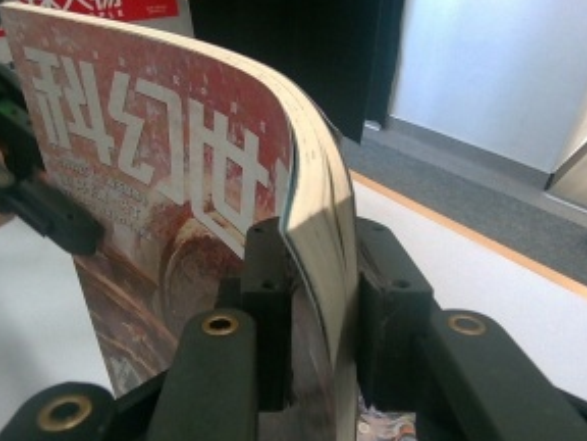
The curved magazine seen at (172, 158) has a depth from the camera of 14.8 cm.
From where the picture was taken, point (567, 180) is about 182.0 cm away.
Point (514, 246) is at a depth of 150.5 cm.
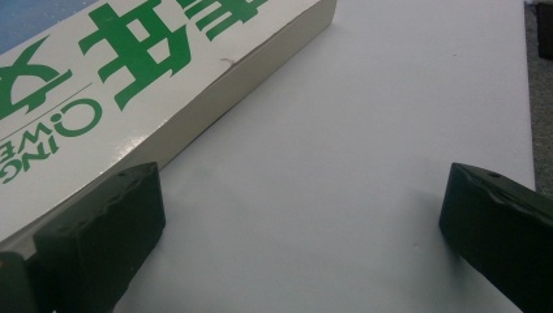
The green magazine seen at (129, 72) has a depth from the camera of 10.1 cm.
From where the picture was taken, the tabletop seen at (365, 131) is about 11.2 cm away.
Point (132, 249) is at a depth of 6.8 cm.
